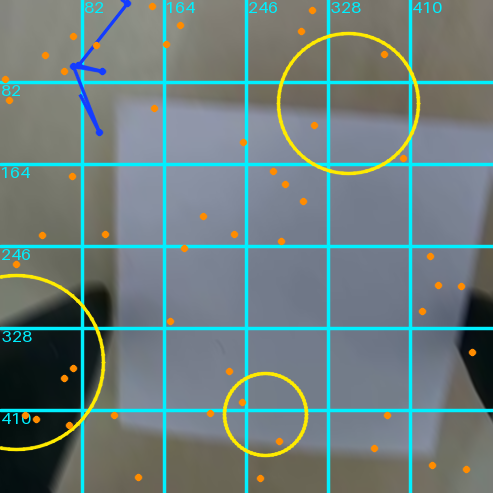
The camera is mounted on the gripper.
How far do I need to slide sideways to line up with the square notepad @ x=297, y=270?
0.1 in to the right
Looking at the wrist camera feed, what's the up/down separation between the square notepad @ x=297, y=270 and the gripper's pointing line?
0.5 in up
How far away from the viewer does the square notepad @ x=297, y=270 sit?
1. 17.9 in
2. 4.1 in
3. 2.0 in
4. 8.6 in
2
